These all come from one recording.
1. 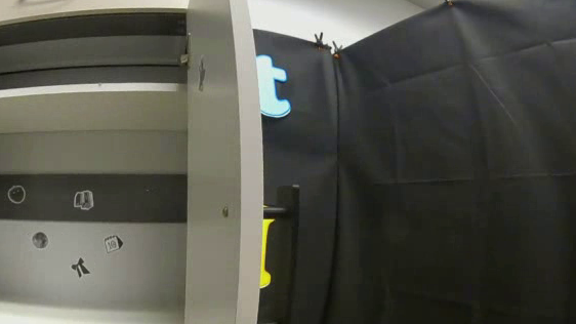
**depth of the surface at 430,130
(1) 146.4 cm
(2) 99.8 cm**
(2) 99.8 cm

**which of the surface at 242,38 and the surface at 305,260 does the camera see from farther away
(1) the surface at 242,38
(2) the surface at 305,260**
(2) the surface at 305,260

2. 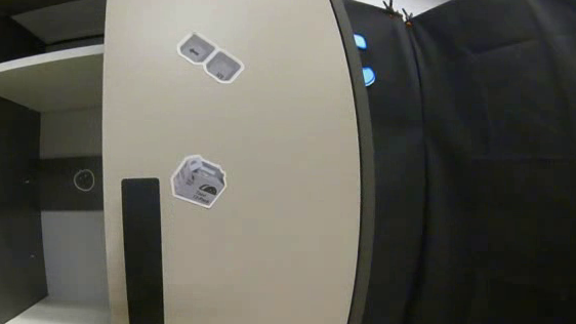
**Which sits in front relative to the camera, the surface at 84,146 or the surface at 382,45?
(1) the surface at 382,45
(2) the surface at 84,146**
(2) the surface at 84,146

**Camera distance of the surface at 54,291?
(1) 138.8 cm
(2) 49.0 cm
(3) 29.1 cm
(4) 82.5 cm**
(2) 49.0 cm

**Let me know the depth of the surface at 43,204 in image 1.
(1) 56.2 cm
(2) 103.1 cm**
(1) 56.2 cm

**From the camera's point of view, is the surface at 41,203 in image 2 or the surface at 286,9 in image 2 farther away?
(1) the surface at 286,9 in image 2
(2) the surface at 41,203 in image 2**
(2) the surface at 41,203 in image 2

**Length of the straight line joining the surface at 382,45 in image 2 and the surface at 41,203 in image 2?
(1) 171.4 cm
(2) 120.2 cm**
(2) 120.2 cm

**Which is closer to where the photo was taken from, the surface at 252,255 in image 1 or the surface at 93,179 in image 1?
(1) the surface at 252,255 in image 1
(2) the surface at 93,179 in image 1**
(1) the surface at 252,255 in image 1

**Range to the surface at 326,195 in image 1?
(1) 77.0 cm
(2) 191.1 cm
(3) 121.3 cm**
(3) 121.3 cm

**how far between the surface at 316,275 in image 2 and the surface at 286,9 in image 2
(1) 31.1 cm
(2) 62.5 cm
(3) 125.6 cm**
(1) 31.1 cm

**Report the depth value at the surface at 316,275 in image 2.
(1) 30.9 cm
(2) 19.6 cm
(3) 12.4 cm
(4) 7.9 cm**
(1) 30.9 cm

